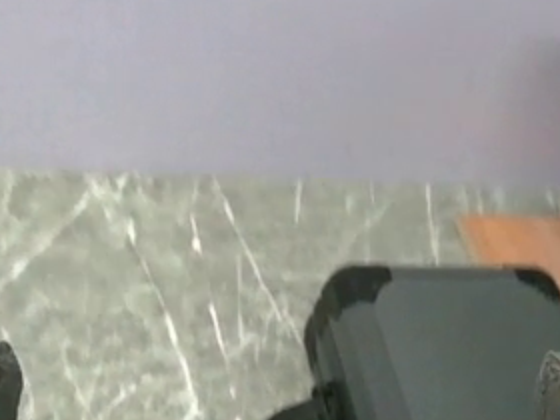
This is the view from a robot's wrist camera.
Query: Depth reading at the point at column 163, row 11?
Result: approximately 72.0 cm
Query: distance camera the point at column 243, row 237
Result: approximately 81.6 cm
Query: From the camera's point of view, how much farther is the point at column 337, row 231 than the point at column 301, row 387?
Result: approximately 14.6 cm
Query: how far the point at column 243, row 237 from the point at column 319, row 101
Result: approximately 14.8 cm
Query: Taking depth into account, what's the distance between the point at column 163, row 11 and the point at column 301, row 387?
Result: approximately 32.9 cm
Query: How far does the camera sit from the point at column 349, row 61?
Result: approximately 80.3 cm
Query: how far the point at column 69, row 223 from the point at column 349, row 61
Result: approximately 29.2 cm
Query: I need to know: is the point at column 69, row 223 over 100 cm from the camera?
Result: no
